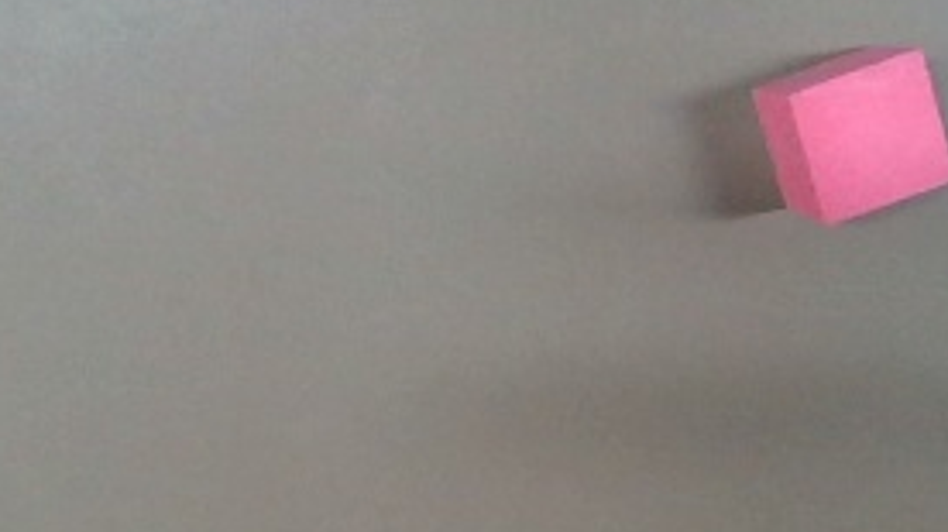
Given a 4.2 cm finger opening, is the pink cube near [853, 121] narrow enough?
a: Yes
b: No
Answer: b
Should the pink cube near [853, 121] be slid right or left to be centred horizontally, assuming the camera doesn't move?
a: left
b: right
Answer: a
